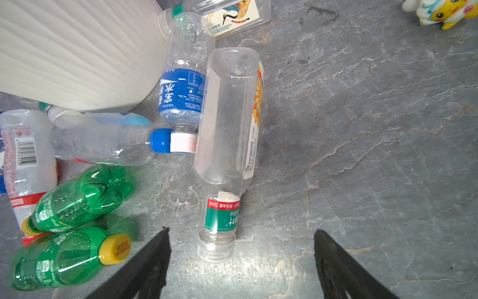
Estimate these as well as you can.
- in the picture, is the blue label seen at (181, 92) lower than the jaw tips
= no
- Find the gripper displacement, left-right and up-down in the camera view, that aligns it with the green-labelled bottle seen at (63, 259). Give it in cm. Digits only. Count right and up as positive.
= -20.7, -11.4
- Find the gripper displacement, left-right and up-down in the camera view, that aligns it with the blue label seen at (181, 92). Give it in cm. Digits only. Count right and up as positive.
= -6.4, 5.1
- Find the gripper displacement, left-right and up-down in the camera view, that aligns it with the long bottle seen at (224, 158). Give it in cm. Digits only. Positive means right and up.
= -1.4, 0.3
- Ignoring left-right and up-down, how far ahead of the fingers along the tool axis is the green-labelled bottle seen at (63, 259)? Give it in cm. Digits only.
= 5.9
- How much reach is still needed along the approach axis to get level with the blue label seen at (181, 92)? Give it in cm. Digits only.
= 13.0
